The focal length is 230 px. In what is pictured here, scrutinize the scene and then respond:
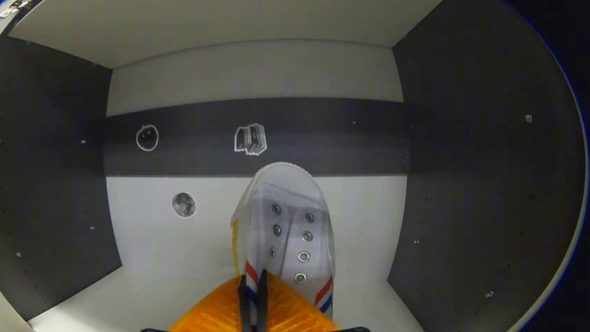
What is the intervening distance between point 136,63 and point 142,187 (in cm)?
25.1

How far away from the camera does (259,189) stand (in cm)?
15.3

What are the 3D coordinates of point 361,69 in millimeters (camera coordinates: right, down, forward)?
(106, -164, 299)

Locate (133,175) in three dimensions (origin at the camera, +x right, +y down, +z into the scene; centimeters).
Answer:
(-25.0, 1.4, 28.0)

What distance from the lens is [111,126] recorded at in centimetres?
27.5

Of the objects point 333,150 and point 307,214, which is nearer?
point 307,214

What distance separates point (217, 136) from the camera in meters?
0.29

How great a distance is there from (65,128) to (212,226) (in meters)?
0.28

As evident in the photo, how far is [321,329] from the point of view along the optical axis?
7.4 cm

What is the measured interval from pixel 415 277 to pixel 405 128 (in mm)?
240

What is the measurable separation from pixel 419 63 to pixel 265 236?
30.6 cm

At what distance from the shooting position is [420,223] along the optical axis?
0.852 ft

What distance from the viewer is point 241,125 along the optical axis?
0.949 ft

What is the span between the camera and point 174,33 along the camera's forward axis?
0.737 ft

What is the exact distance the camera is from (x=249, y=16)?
0.718 ft

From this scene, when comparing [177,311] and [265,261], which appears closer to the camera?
[265,261]

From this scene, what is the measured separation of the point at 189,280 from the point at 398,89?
481 millimetres

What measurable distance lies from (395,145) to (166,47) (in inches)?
15.24

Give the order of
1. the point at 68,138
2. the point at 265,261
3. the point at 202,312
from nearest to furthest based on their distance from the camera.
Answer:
1. the point at 202,312
2. the point at 265,261
3. the point at 68,138

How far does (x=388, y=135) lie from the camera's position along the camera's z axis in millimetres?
303

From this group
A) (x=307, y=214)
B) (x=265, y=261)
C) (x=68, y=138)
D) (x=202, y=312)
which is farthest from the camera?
(x=68, y=138)

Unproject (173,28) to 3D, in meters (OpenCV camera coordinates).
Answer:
(-0.148, -0.218, 0.212)

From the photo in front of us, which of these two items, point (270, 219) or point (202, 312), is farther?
point (270, 219)
